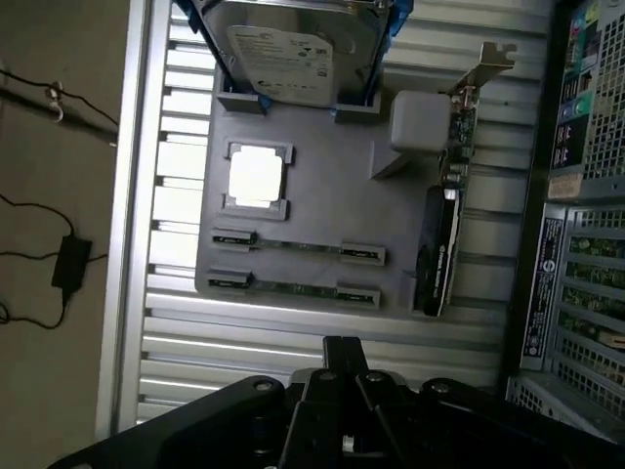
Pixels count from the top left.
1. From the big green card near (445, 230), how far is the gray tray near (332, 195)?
10.8 centimetres
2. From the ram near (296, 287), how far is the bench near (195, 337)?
10.6 centimetres
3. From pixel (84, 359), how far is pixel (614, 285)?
142.2 centimetres
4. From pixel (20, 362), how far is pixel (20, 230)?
43.9 centimetres
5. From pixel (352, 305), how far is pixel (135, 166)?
23.3 centimetres
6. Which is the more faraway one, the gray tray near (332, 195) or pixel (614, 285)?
the gray tray near (332, 195)
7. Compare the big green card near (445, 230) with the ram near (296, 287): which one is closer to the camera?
the big green card
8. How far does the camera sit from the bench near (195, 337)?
35.2 centimetres
